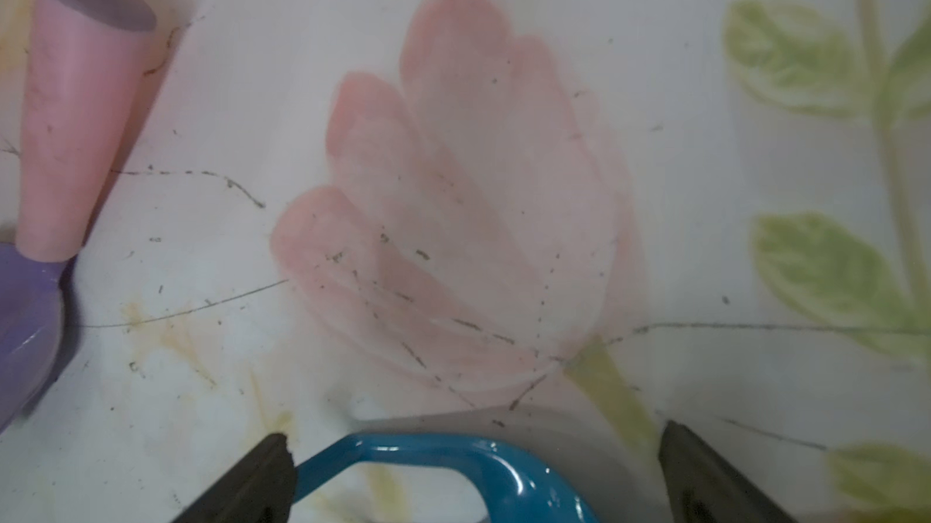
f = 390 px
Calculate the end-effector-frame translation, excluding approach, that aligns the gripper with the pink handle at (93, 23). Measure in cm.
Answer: 10.5 centimeters left and 8.7 centimeters up, then it's aligned.
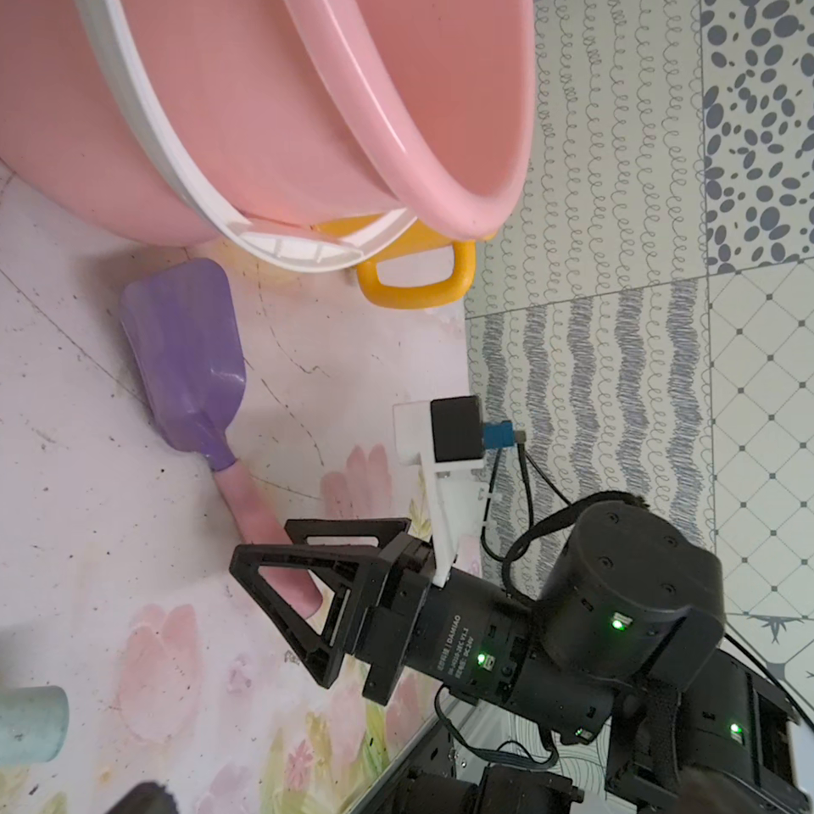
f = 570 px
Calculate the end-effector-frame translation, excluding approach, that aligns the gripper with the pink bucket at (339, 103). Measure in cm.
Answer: 2.2 centimeters left and 10.4 centimeters up, then it's aligned.
